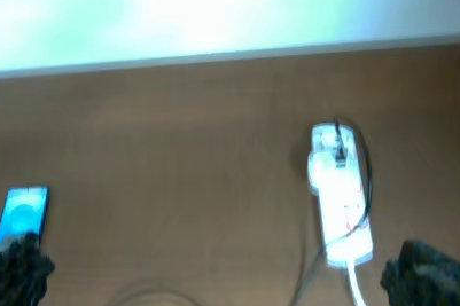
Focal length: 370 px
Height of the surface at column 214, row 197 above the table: 0.0 inches
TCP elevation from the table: 19.0 inches
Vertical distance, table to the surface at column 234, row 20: 3.8 inches
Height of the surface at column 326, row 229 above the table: 0.9 inches
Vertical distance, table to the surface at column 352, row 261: 0.7 inches
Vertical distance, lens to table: 22.9 inches
